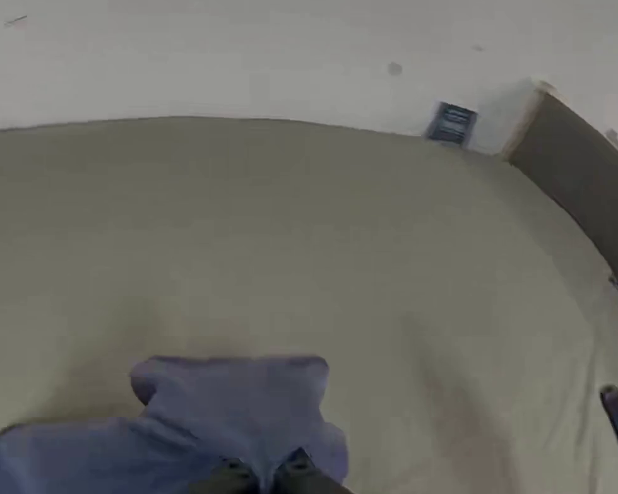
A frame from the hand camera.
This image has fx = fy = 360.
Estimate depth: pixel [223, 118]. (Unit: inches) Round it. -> Pixel [223, 118] is at a depth of 35 inches.
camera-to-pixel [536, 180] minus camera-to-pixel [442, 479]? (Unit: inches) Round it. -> In this image, pixel [536, 180] is behind pixel [442, 479] by roughly 29 inches.
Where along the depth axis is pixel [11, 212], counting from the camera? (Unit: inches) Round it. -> Looking through the camera, pixel [11, 212] is about 19 inches away.
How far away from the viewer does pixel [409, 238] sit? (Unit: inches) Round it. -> Seen from the camera, pixel [409, 238] lies at a depth of 26 inches.
